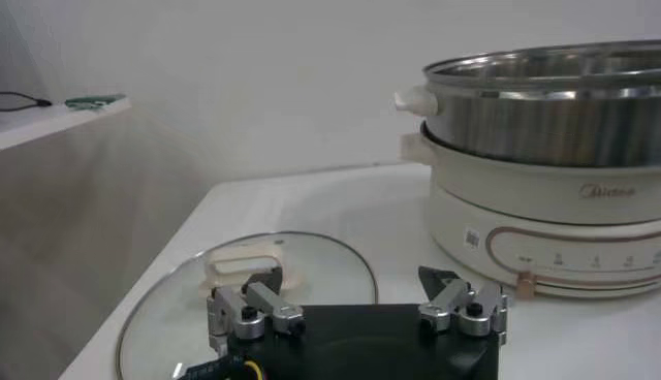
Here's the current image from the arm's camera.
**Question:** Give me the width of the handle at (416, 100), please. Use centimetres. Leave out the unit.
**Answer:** 4.8

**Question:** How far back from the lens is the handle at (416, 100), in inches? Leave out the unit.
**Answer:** 14.6

